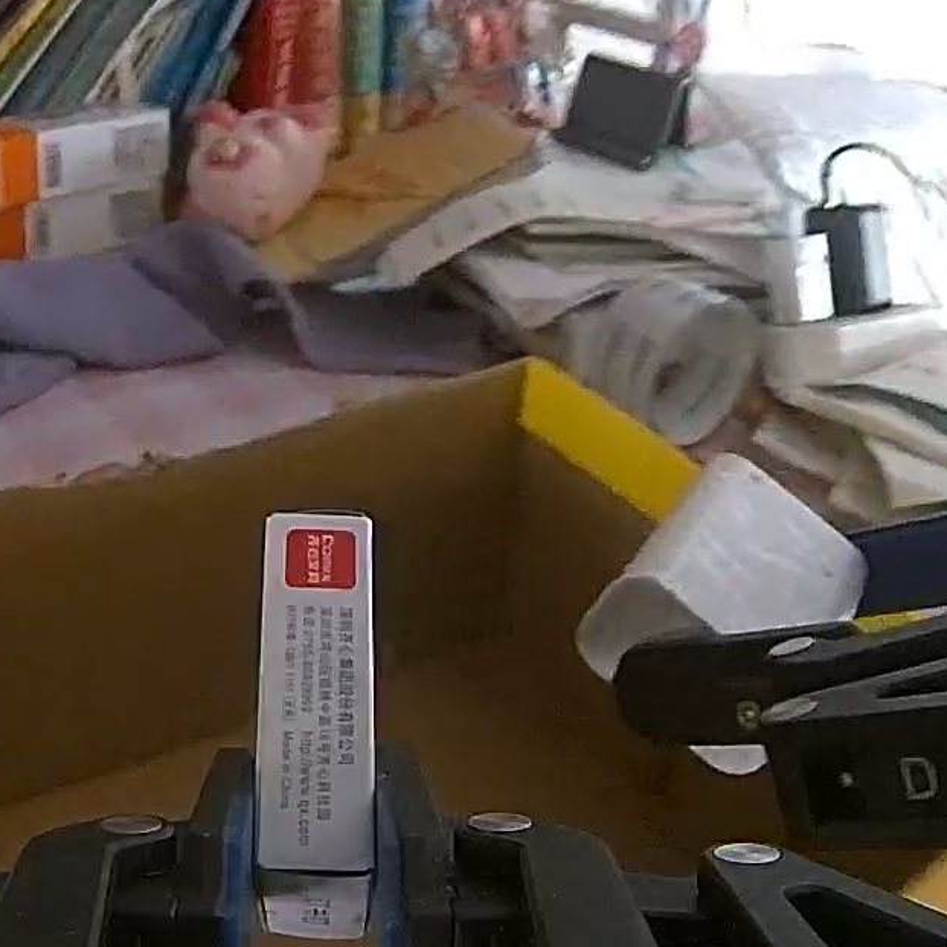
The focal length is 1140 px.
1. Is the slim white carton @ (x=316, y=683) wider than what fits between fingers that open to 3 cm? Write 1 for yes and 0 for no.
0
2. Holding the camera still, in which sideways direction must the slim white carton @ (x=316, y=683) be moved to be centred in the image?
Right
